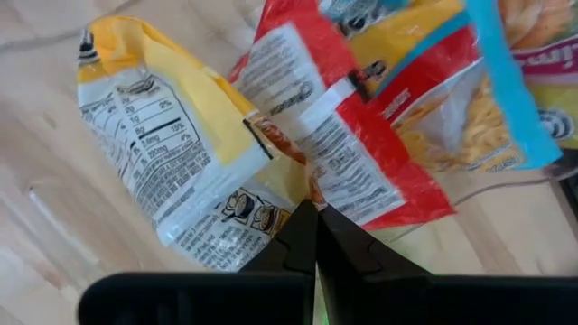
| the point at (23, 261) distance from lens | 9.2 inches |
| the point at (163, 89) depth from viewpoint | 4.2 inches |
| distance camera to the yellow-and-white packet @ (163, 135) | 4.3 inches |
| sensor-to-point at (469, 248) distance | 10.7 inches |
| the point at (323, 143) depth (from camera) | 4.8 inches |
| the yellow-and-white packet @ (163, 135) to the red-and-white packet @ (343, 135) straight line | 2.8 inches |
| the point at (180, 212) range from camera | 4.4 inches |
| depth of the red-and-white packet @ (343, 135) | 4.8 inches |
